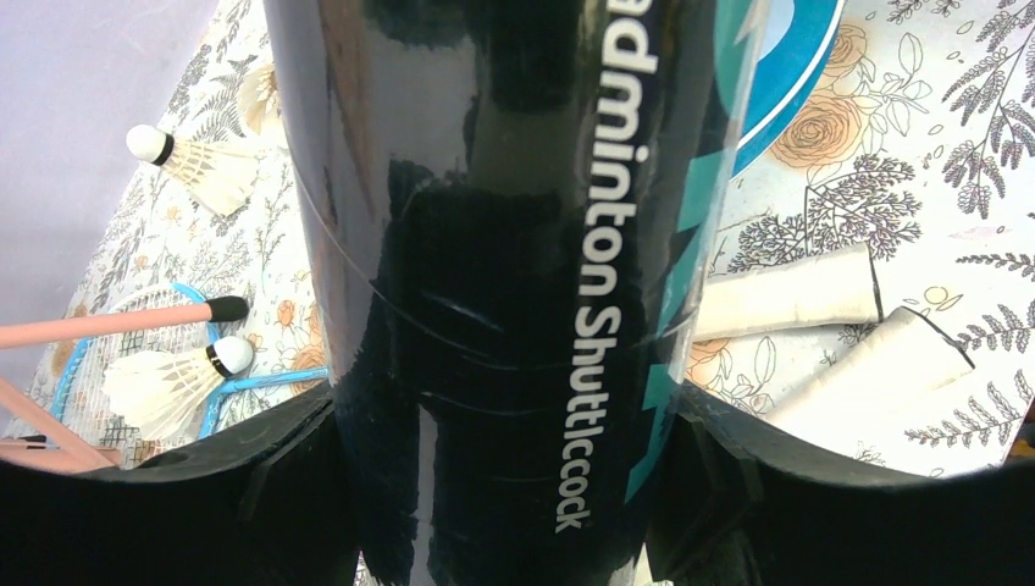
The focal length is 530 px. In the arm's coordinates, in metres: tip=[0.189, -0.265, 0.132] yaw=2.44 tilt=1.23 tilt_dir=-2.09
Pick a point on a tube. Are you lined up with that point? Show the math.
Tube: pixel (508, 127)
Spot straight below the gripper: (628, 406)
Error right in the picture ≈ 0.046 m (measured in the arm's xy plane; from this camera angle, the point appears left of the landing spot)
Error up in the picture ≈ 0.007 m
Picture right, in the arm's axes = (cos(yaw), sin(yaw)) = (cos(2.44), sin(2.44)) = (-0.764, 0.645)
Picture up, in the arm's axes = (-sin(yaw), cos(yaw)) = (-0.645, -0.764)
Move = error right · picture right + error up · picture up = 0.046 · (-0.764, 0.645) + 0.007 · (-0.645, -0.764) = (-0.040, 0.024) m
New position = tip + move = (0.189, -0.265) + (-0.040, 0.024) = (0.149, -0.241) m
Distance to move = √((-0.040)² + 0.024²) = 0.047 m
Lined up (within 0.02 m)? 0.047 ≥ 0.02, so no
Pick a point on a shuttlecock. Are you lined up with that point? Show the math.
Shuttlecock: pixel (160, 383)
Spot straight below the gripper: (628, 406)
Error right in the picture ≈ -0.304 m
Error up in the picture ≈ 0.023 m
Picture right, in the arm's axes = (cos(yaw), sin(yaw)) = (cos(2.44), sin(2.44)) = (-0.764, 0.645)
Picture up, in the arm's axes = (-sin(yaw), cos(yaw)) = (-0.645, -0.764)
Move = error right · picture right + error up · picture up = -0.304 · (-0.764, 0.645) + 0.023 · (-0.645, -0.764) = (0.217, -0.214) m
New position = tip + move = (0.189, -0.265) + (0.217, -0.214) = (0.406, -0.479) m
Distance to move = √(0.217² + (-0.214)²) = 0.305 m
Lined up (within 0.02 m)? 0.305 ≥ 0.02, so no
